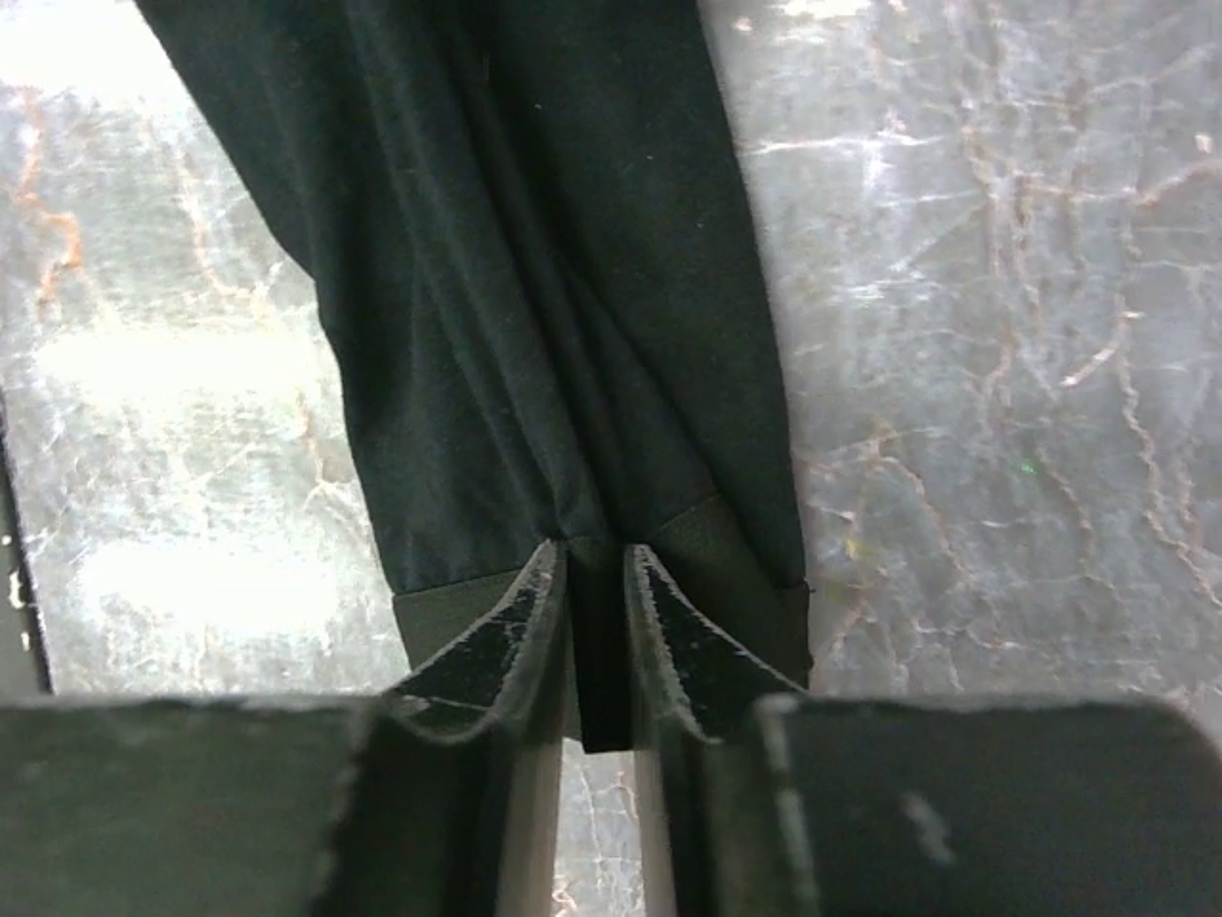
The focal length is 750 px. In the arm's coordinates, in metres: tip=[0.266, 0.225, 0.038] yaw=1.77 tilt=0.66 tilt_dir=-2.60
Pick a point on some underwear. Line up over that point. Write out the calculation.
Underwear: at (556, 251)
Spot straight below the gripper: (607, 550)
Error right in the picture: about -0.013 m
Error up in the picture: about 0.061 m
Picture right, in the arm's axes = (cos(yaw), sin(yaw)) = (cos(1.77), sin(1.77)) = (-0.198, 0.980)
Picture up, in the arm's axes = (-sin(yaw), cos(yaw)) = (-0.980, -0.198)
Move = error right * picture right + error up * picture up = -0.013 * (-0.198, 0.980) + 0.061 * (-0.980, -0.198) = (-0.057, -0.025) m
Target = tip + move = (0.266, 0.225) + (-0.057, -0.025) = (0.209, 0.200) m
Length of the move = sqrt((-0.057)^2 + (-0.025)^2) = 0.062 m
Lined up already (within 0.02 m)? 0.062 >= 0.02, so no
